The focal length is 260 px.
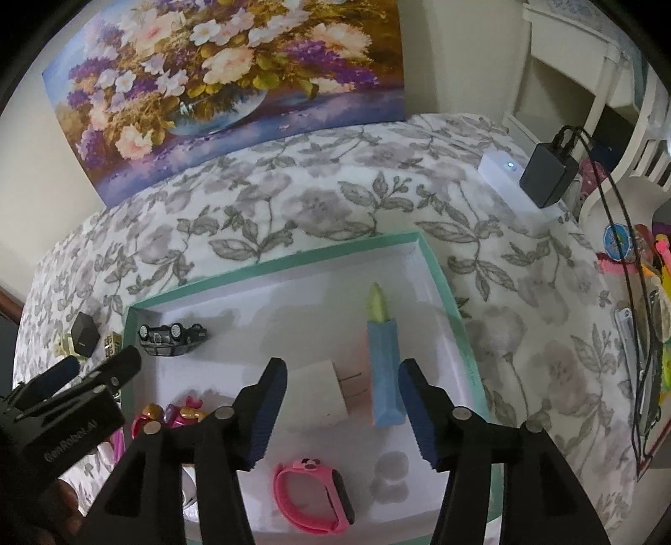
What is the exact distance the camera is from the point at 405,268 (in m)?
0.218

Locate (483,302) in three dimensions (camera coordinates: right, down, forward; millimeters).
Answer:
(125, 7, 201)

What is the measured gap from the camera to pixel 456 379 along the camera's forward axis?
175 millimetres

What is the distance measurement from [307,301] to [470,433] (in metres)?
0.169

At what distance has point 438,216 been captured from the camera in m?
0.244

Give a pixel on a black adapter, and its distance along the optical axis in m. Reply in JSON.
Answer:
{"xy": [545, 176], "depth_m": 0.177}

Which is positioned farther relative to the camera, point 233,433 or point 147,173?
point 147,173

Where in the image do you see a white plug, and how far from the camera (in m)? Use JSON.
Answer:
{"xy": [323, 394], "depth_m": 0.155}

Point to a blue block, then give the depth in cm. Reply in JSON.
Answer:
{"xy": [384, 373], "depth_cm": 14.6}

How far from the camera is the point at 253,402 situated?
0.262ft

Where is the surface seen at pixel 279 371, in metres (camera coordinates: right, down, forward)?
(-0.025, 0.031, 0.101)

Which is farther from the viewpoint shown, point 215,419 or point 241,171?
point 241,171

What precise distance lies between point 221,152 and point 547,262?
475 millimetres

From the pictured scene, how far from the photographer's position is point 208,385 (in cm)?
19.1

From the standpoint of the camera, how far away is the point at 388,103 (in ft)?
1.005

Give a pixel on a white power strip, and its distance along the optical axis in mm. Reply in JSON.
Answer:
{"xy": [503, 170], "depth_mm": 233}

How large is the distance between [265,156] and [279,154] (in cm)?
2.2

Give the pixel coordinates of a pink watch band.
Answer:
(315, 497)

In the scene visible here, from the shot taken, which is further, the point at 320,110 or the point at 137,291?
the point at 320,110

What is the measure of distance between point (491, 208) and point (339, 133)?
0.237 meters

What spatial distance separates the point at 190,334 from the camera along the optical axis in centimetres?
18.5

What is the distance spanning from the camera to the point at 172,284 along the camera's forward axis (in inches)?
9.55
